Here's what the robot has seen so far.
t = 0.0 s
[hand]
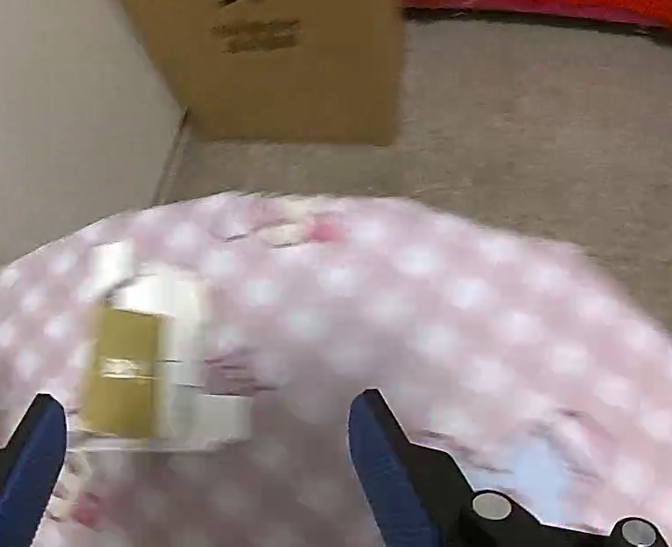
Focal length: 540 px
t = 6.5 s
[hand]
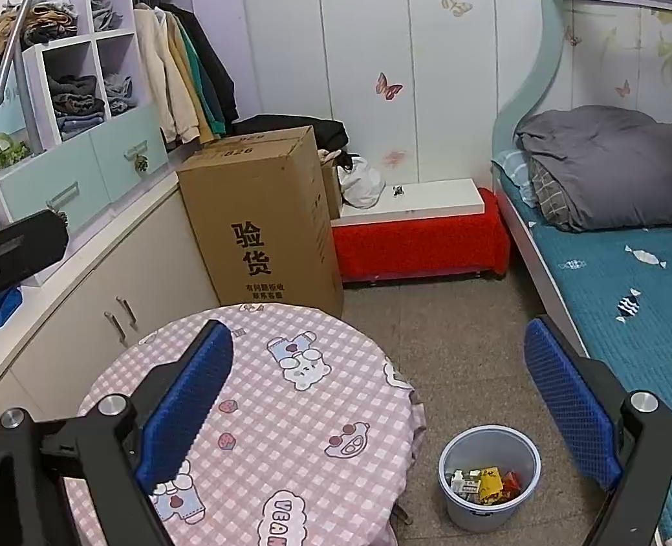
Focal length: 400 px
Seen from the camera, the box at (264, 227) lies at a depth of 1337 mm.
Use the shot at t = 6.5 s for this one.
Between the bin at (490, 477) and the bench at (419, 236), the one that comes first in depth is the bin.
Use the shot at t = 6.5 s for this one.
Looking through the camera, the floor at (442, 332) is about 1574 mm away.
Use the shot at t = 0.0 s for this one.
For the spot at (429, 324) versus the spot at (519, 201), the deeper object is the spot at (519, 201).
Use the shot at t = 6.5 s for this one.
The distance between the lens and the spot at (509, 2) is 1333 mm.
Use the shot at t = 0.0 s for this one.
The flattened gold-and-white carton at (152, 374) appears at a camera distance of 185 mm.
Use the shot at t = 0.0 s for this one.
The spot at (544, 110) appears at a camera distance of 1067 mm.
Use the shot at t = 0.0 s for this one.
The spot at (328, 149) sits 1103 mm from the camera.
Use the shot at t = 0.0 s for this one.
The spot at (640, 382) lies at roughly 185 mm from the camera.
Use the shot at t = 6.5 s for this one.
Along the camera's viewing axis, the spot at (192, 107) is 1333 mm out.
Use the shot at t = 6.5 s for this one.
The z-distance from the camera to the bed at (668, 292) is 878 mm.
